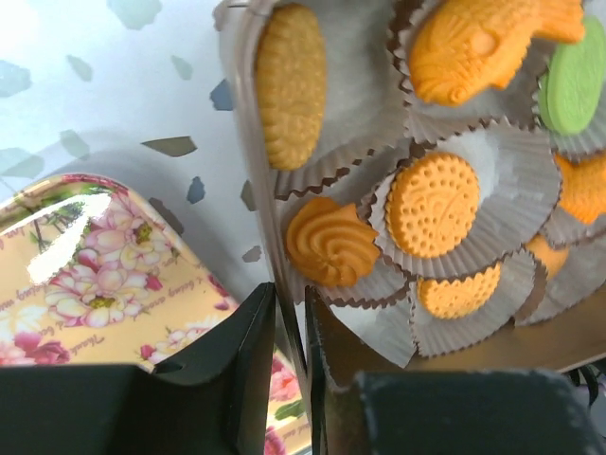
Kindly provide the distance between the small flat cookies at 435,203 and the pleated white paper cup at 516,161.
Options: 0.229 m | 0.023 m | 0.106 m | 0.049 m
0.049 m
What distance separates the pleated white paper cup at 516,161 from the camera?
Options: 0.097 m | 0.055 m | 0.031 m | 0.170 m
0.170 m
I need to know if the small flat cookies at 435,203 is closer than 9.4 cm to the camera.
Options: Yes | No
No
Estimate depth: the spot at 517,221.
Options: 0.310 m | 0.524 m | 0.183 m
0.183 m
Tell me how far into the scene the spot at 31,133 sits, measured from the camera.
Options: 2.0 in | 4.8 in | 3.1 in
4.8 in
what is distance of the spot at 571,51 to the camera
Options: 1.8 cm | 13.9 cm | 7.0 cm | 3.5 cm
13.9 cm
